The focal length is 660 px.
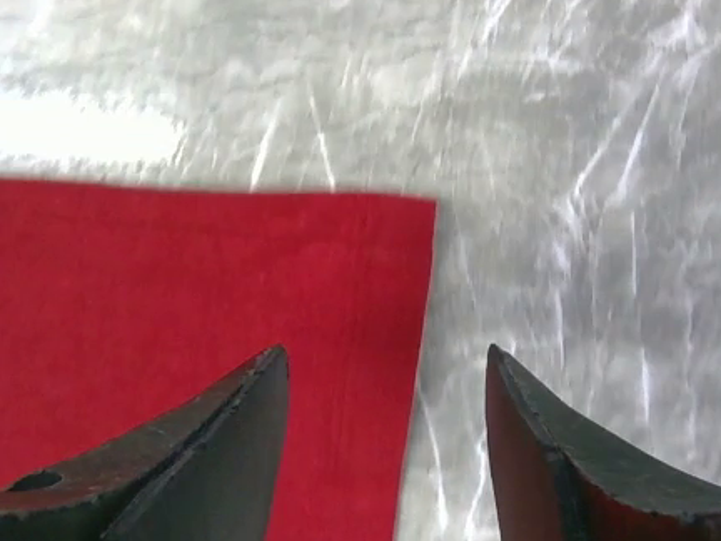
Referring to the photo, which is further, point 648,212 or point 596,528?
point 648,212

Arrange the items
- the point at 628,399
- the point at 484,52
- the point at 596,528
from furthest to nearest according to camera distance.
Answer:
the point at 628,399, the point at 484,52, the point at 596,528

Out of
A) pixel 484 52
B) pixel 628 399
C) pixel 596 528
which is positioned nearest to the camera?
pixel 596 528

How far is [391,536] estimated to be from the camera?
0.723 feet

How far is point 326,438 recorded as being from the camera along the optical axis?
0.699 ft

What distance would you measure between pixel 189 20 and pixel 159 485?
148 mm

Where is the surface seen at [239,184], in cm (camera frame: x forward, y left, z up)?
(19.8, 3.5, 2.5)

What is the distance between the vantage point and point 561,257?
201 mm

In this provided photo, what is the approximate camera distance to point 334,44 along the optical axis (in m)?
0.189

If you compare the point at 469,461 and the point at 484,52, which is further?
the point at 469,461

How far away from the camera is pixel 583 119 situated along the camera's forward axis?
0.193 meters

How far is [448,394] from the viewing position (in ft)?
0.690

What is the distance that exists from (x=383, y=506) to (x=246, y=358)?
0.223 ft

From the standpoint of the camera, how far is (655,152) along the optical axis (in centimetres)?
19.5

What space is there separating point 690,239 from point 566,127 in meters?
0.054

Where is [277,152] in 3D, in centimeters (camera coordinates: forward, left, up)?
(19.6, 2.4, 3.4)

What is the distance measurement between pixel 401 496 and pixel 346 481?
0.019 m

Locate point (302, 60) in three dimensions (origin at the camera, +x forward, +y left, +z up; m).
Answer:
(0.190, 0.016, 0.060)

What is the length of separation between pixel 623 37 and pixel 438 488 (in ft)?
0.502

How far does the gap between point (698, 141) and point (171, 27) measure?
0.159 meters

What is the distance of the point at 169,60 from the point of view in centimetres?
19.0

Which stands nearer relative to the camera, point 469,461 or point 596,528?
point 596,528

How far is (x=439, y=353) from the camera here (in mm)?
208
